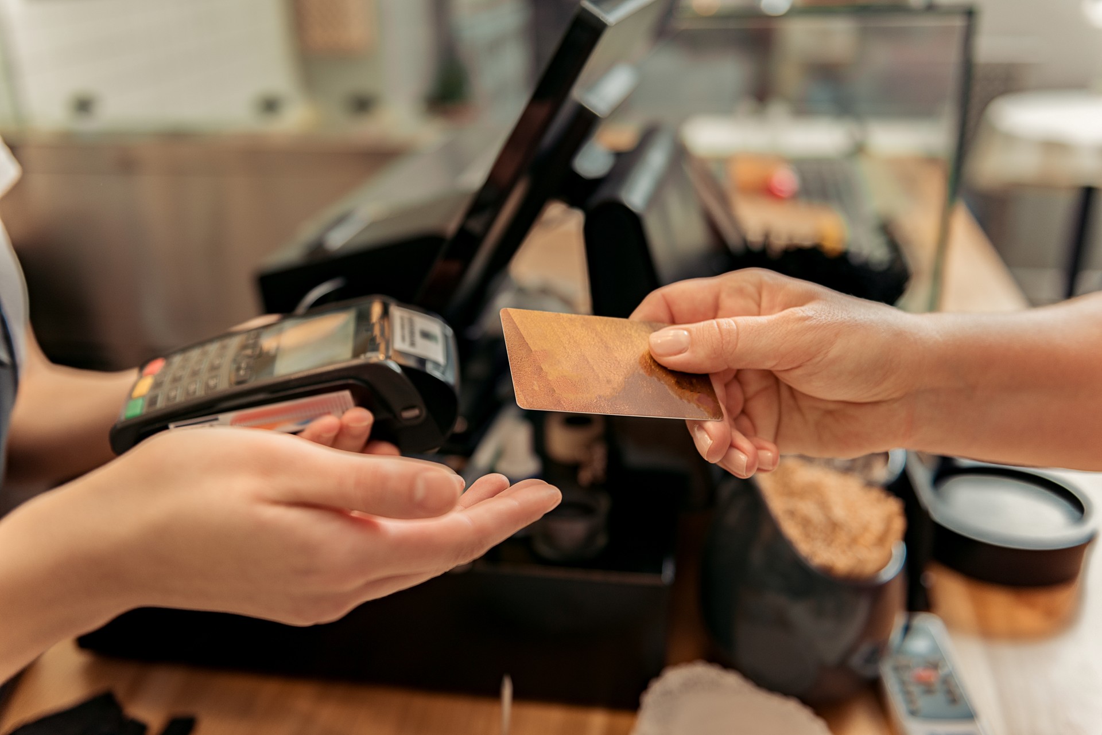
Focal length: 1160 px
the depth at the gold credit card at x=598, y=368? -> 17.5 inches
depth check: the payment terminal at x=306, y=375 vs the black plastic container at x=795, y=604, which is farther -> the black plastic container
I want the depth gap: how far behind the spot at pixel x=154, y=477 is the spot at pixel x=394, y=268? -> 8.9 inches
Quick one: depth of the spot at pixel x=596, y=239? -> 21.7 inches
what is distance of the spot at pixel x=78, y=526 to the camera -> 16.8 inches
